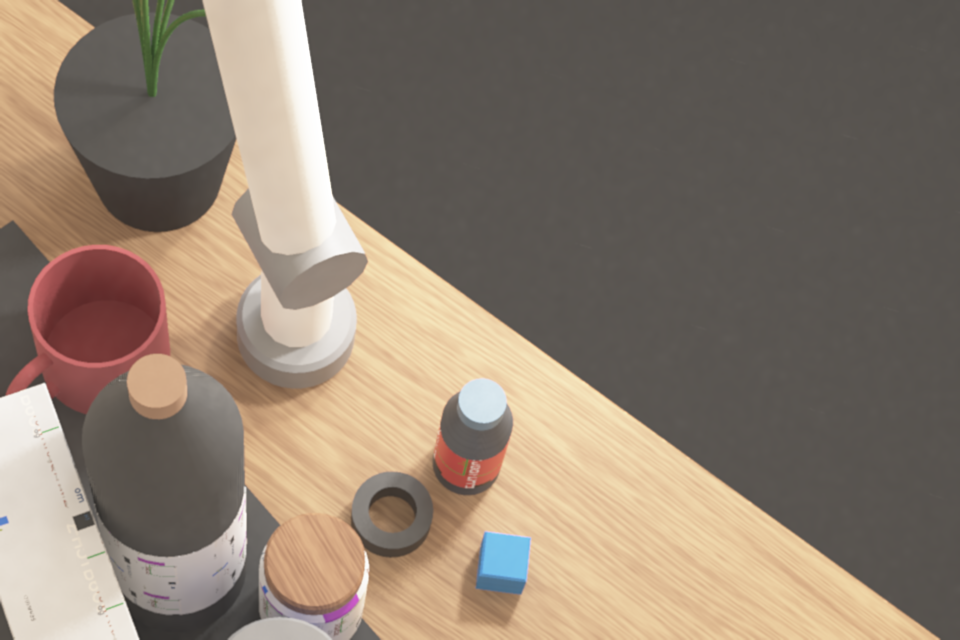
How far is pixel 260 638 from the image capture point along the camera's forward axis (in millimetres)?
1158

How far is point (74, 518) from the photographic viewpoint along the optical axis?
3.702 ft

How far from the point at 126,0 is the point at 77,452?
1235 millimetres

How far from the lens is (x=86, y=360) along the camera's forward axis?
1378mm

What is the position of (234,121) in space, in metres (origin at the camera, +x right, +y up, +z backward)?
(-0.132, 0.107, -1.097)

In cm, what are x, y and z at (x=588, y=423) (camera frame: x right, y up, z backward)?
(7.4, -7.1, -140.1)

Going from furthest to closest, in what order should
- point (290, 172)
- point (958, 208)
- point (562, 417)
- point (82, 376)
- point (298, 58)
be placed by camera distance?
point (958, 208)
point (562, 417)
point (82, 376)
point (290, 172)
point (298, 58)

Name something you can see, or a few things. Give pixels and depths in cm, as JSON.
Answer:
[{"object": "block", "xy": [503, 563], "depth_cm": 132.1}]

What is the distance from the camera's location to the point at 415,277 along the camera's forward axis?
4.707ft

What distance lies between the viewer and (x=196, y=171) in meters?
1.332

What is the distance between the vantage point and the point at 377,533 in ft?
4.374

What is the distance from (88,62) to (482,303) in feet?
3.455

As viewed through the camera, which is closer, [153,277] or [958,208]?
[153,277]

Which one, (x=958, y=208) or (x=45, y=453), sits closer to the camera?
(x=45, y=453)

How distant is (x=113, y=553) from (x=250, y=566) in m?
0.143

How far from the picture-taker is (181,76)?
1.353 meters

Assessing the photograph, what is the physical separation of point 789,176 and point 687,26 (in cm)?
23.7

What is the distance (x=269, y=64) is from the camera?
40.10 inches
